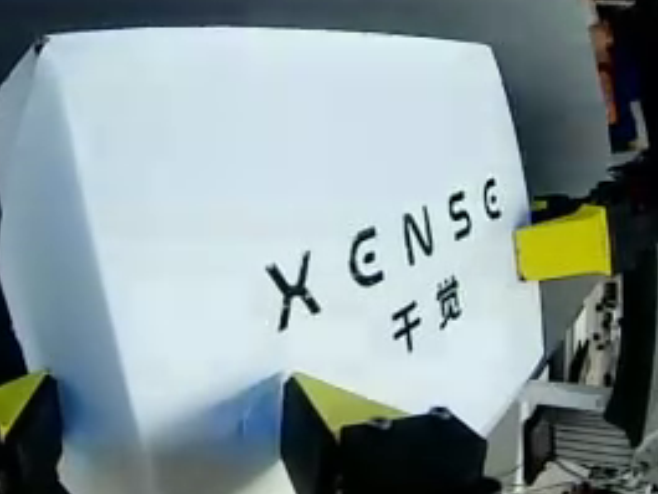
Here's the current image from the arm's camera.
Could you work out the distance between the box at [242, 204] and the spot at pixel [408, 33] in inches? Roughly 6.5in.
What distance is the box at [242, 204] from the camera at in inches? Roughly 4.4in from the viewpoint.
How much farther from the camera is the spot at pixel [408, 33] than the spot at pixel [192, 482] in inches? 5.2in more distance.
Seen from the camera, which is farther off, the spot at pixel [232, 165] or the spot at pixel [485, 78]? The spot at pixel [485, 78] is further away.
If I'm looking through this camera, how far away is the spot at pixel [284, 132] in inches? Looks like 4.7in.
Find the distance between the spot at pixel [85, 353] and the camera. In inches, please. 3.7in from the camera.
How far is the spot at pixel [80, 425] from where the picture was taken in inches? I'd estimate 4.0in.
